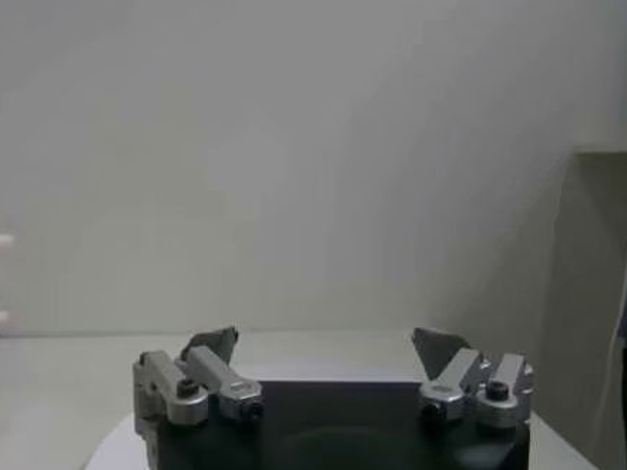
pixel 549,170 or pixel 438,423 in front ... pixel 438,423
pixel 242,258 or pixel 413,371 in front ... pixel 413,371
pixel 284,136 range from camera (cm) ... 65
